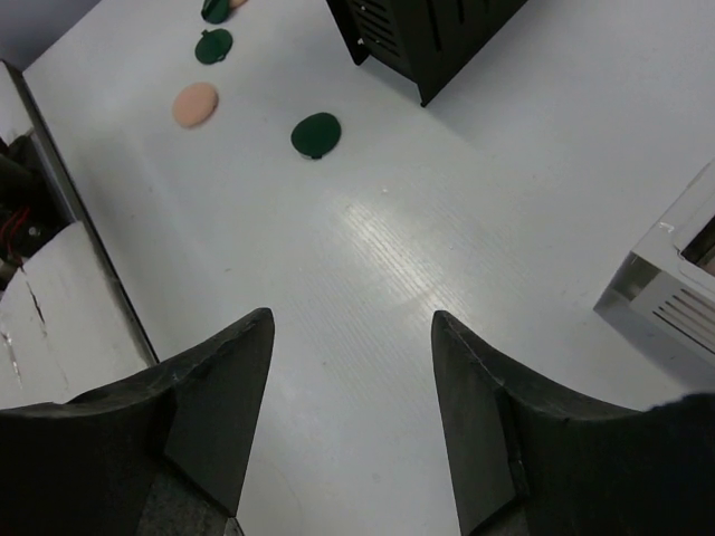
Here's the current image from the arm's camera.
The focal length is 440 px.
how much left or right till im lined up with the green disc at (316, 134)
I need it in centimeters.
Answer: Best guess: 4.9cm left.
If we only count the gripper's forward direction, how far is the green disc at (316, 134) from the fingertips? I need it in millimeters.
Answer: About 317mm.
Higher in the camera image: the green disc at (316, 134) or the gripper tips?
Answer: In the camera image, the green disc at (316, 134) appears higher than the gripper tips.
